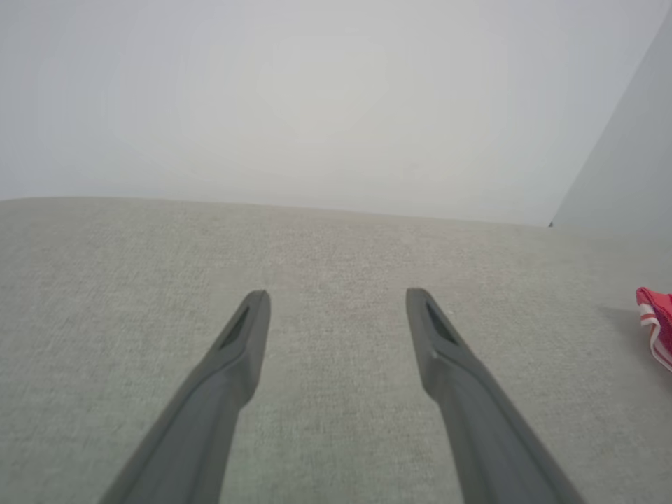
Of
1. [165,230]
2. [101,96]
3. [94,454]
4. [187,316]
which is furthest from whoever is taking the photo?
[101,96]

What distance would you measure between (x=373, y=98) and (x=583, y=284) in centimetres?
36.3

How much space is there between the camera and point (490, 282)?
0.289m

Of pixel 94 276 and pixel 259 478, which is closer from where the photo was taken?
pixel 259 478

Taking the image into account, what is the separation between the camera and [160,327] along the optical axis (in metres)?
0.216

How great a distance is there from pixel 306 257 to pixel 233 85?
310mm

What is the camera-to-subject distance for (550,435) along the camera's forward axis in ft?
0.608

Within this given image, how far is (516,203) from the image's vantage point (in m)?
0.642

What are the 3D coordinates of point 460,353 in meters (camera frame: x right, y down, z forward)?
(0.028, 0.023, 0.077)

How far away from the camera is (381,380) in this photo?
200 millimetres

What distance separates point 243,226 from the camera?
12.89 inches

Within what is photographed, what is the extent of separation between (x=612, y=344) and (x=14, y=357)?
1.300ft

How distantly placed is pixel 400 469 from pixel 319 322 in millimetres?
98

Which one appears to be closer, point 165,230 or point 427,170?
point 165,230

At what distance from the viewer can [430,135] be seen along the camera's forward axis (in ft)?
1.759

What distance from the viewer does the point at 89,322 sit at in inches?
8.45

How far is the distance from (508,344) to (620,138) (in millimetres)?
553

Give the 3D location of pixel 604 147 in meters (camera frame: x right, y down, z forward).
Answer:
(0.480, -0.187, 0.576)

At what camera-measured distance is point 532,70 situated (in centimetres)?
49.2

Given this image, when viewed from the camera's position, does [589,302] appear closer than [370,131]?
Yes

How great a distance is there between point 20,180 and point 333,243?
1.704ft

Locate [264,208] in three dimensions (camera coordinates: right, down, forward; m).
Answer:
(-0.079, -0.048, 0.368)

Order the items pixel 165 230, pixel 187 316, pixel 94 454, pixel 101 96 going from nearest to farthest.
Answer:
pixel 94 454
pixel 187 316
pixel 165 230
pixel 101 96
